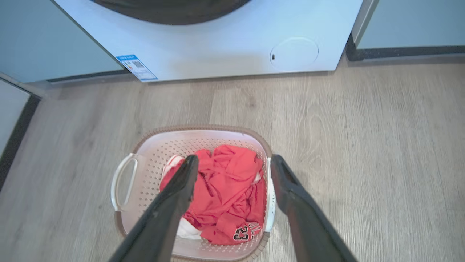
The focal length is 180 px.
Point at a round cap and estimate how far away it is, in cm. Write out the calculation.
Location: (294, 54)
Edges: (271, 53), (318, 53)
Apparent size = 318 - 271 = 47 px
Actual size ≈ 11.0 cm
Depth = focal length * actual size / apparent size = 180 * 11.0 / 47 = 42.1 cm
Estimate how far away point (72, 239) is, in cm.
49.1
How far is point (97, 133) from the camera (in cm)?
63.2
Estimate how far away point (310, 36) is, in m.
0.374
